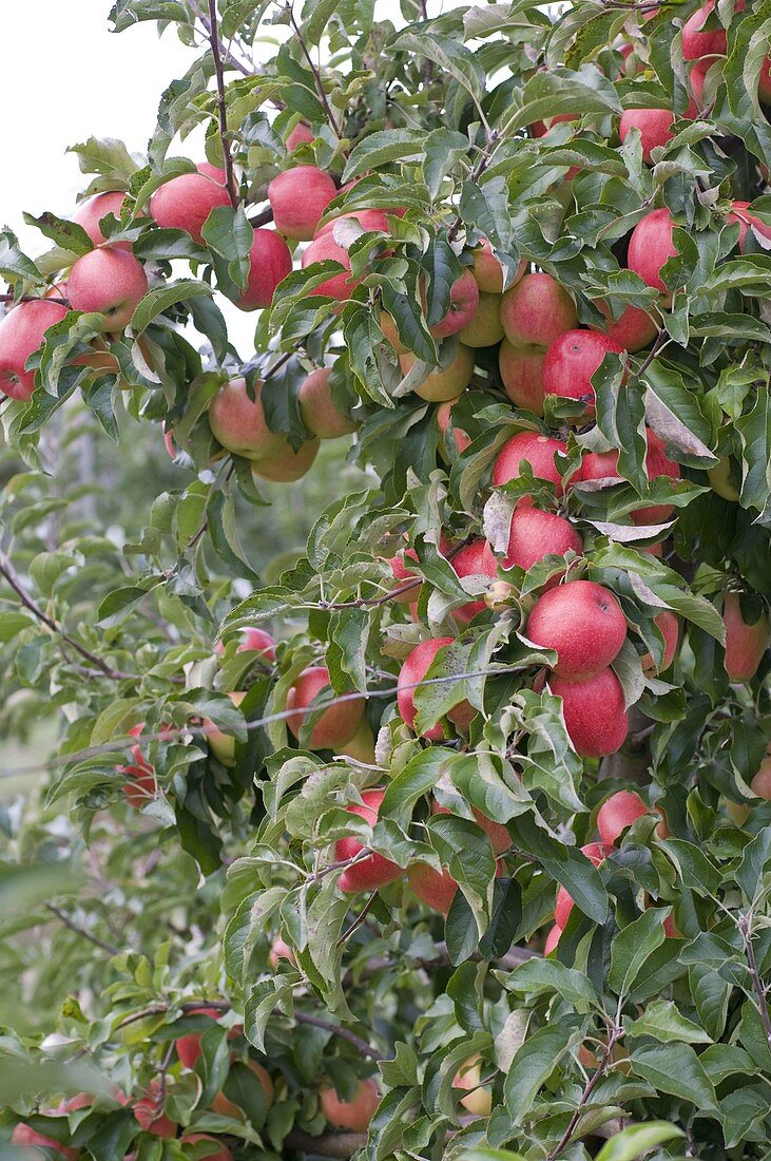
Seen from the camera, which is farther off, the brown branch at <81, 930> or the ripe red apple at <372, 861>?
The brown branch.
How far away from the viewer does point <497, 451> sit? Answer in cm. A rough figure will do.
132 cm.
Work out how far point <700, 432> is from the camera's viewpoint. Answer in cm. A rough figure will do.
124 cm.
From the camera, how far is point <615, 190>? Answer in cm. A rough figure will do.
132 cm.
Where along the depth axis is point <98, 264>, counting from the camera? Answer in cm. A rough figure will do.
139 cm.
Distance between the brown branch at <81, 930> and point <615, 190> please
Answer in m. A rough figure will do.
1.32 m.
